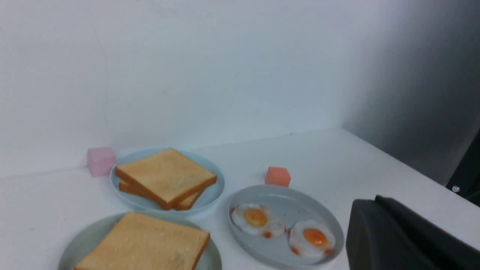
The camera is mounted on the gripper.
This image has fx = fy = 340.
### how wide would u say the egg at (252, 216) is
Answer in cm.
The egg at (252, 216): about 7.8 centimetres.

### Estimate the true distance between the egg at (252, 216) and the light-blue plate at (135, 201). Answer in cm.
Looks like 18.3 centimetres.

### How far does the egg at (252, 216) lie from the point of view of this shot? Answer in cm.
Depth: 54.4 centimetres.

